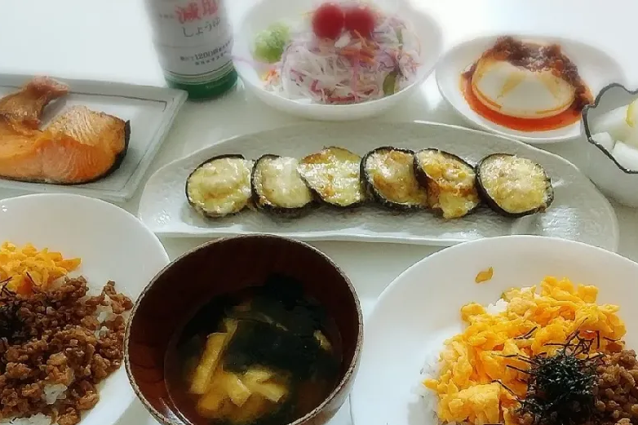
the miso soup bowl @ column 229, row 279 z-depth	458 mm
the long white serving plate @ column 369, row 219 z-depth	554 mm
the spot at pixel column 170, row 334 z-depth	442 mm
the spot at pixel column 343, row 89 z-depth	639 mm
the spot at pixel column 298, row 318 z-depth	450 mm
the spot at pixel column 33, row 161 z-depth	588 mm
